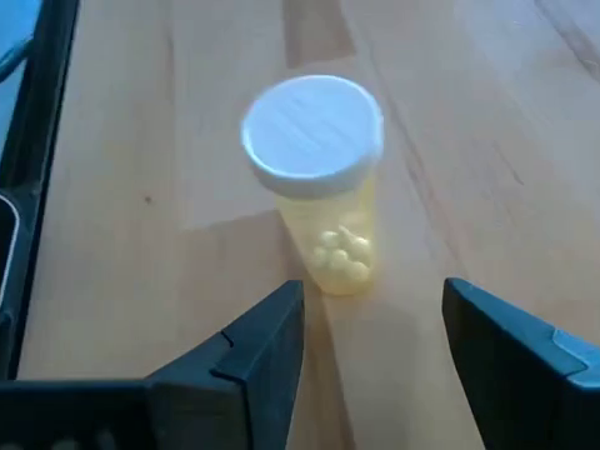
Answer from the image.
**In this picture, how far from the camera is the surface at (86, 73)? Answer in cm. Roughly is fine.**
Roughly 20 cm.

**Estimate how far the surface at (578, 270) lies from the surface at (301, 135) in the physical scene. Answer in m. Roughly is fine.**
Best guess: 0.09 m.

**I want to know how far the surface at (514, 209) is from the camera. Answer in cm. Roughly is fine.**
That's 12 cm.

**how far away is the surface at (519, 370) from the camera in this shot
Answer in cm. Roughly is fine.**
Maybe 7 cm.

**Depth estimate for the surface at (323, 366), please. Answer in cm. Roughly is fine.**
Looks like 11 cm.

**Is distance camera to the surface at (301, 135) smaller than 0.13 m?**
yes

